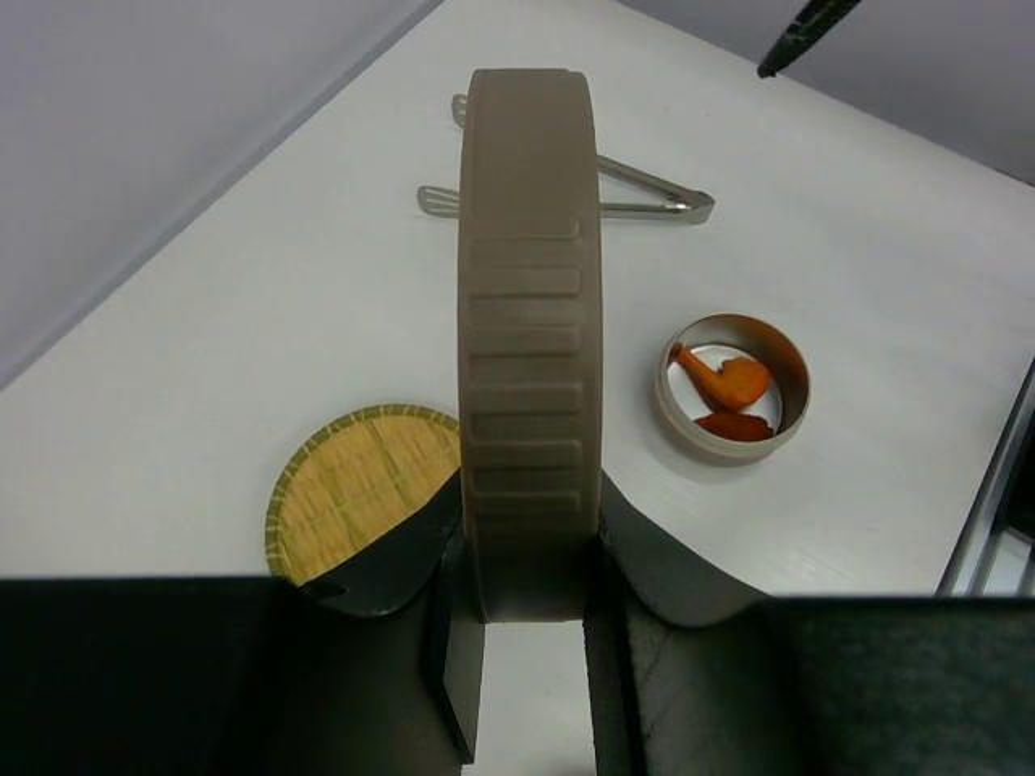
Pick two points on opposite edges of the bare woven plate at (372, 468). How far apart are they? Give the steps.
True size ~ 16.1 cm
Edges: (265, 542), (447, 415)
Apparent size = sqrt((447 - 265)**2 + (542 - 415)**2) = 222 px
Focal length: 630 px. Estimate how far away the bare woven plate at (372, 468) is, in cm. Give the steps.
Distance = focal length * true size / apparent size = 630 * 16.1 / 222 = 45.7 cm
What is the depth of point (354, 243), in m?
0.59
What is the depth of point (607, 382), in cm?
52.8
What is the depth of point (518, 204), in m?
0.09
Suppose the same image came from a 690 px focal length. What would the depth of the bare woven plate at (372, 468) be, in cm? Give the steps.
Distance = focal length * true size / apparent size = 690 * 16.1 / 222 = 50.0 cm
